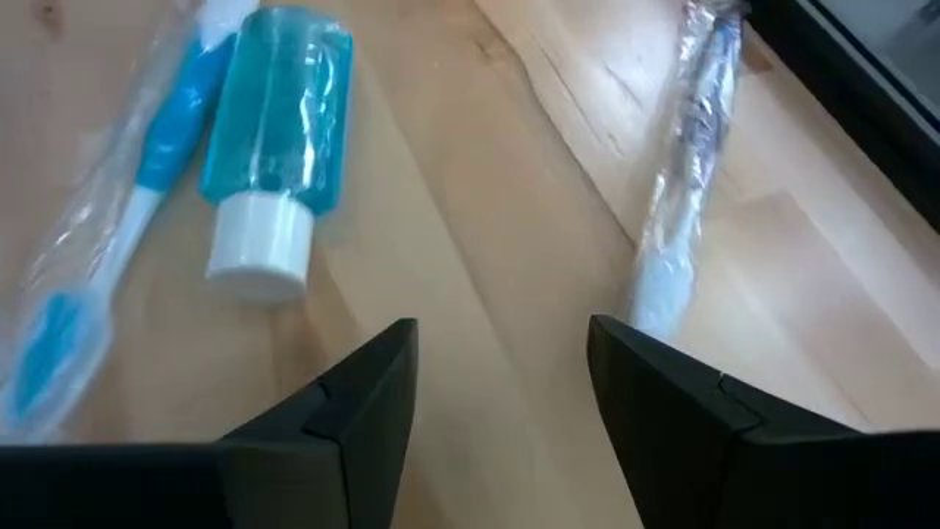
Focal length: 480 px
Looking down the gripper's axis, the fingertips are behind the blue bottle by 22 mm.
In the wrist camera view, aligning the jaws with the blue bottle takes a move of 59 mm to the left and 34 mm up.
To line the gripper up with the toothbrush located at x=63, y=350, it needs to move 90 mm to the left.
